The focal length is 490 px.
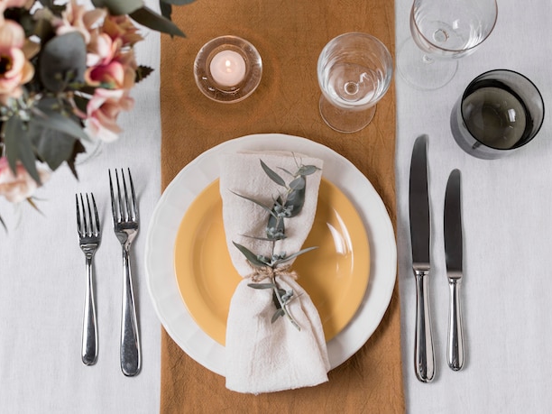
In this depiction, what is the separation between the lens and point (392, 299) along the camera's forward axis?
703 mm

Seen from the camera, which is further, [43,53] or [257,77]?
[257,77]

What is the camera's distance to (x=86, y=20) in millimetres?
414

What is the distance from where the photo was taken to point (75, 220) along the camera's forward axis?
0.72 meters

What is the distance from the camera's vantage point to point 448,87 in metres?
0.73

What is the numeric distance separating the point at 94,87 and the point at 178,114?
0.94 ft

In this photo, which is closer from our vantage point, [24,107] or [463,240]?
[24,107]

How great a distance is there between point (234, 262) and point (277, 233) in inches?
2.7

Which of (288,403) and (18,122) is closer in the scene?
(18,122)

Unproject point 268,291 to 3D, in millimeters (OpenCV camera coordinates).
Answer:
(-10, 109, 634)

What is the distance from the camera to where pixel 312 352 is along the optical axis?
62 cm

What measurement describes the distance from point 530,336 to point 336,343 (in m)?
0.29

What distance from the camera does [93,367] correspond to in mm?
701

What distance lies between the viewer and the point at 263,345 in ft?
2.06

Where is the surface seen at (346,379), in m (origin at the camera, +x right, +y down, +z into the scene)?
(0.10, 0.24, 0.70)

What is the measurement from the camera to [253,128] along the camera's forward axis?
718 millimetres

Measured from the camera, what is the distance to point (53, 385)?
706 mm

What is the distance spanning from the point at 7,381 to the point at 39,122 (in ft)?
1.59

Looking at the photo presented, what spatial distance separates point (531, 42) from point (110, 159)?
25.5 inches

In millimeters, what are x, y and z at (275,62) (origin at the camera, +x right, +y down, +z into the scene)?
(-1, -213, 728)

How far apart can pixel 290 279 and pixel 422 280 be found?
0.64 feet
